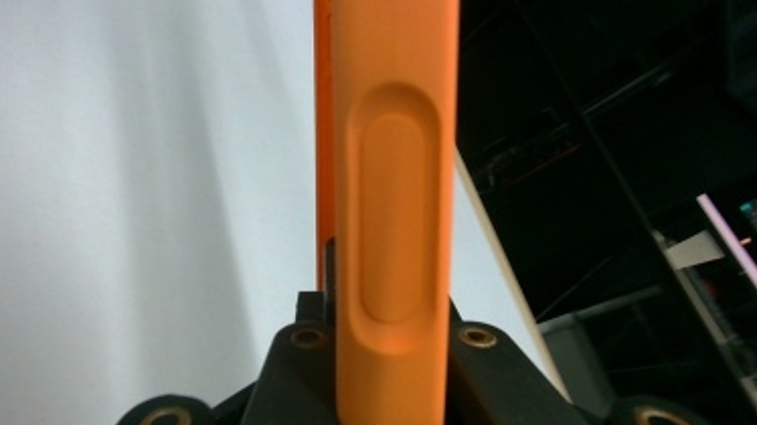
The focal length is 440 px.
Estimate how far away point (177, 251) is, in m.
0.186
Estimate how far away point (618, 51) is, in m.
1.460
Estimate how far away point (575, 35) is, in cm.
148.5
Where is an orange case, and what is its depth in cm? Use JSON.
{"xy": [393, 35], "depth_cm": 4.3}
